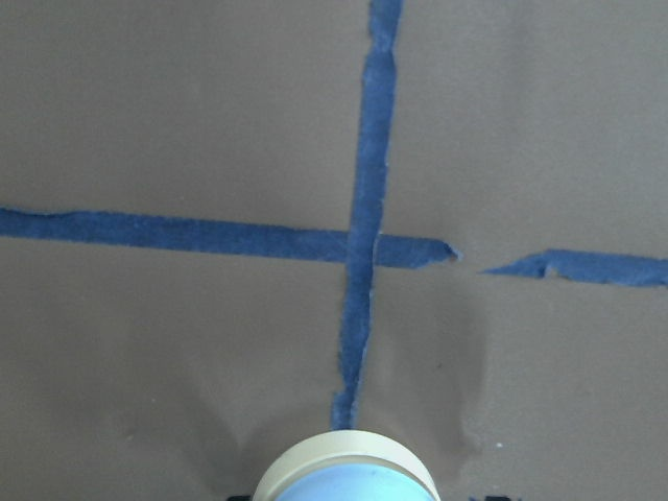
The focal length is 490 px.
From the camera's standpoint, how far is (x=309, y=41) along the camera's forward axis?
143 mm

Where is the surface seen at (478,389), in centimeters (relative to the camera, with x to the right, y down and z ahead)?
(4.8, 4.5, 16.1)

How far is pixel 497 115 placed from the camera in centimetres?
14.9

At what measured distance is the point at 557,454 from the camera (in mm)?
166

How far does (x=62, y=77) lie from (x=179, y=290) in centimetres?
7.0

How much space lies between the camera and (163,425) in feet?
0.51

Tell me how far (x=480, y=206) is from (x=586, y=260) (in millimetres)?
40

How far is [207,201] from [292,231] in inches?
1.08

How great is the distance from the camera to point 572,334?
0.526 feet

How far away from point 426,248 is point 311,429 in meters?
0.07

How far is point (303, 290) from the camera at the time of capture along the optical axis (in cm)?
15.3

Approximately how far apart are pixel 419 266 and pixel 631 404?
0.09 meters

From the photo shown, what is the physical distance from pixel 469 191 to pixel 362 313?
5.1 centimetres

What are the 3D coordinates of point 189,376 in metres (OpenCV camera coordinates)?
(-0.046, 0.039, 0.154)

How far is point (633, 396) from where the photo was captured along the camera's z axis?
0.541 feet

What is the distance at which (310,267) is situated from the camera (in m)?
0.15

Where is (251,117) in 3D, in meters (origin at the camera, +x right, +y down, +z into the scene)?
(-0.025, -0.041, 0.145)

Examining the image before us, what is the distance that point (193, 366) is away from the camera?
0.505 ft
